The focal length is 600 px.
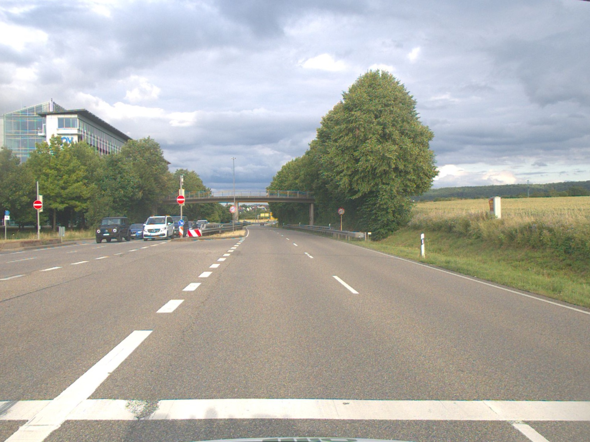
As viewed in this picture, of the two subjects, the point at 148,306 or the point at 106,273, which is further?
the point at 106,273

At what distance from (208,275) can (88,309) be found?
646cm

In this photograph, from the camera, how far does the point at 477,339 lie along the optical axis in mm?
7797

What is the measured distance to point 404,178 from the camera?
4740 cm

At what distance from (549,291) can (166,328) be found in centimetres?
880

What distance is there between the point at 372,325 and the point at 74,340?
13.7 feet

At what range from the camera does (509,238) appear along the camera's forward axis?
25.7 m

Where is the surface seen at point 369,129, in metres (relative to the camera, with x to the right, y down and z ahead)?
(5.87, -6.91, 47.07)

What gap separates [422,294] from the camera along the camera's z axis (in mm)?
12616

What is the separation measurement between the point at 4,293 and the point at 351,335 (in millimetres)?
8070

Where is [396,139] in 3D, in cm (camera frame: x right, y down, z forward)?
(822, -635, 4842)

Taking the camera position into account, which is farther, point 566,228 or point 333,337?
point 566,228

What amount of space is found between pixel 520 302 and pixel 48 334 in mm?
8385

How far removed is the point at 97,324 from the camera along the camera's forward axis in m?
8.68

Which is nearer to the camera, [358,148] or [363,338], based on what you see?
[363,338]

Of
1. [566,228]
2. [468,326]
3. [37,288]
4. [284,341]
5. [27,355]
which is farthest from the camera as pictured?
[566,228]

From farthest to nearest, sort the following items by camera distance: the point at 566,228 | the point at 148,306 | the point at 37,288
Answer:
the point at 566,228 → the point at 37,288 → the point at 148,306

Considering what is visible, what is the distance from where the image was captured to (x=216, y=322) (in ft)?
28.8

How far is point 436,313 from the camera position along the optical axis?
1007 centimetres

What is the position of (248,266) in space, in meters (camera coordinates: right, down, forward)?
(-1.54, 1.43, 19.64)

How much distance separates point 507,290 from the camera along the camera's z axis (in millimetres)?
13521

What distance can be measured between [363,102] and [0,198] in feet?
116

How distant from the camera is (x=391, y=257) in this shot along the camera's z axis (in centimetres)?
2505
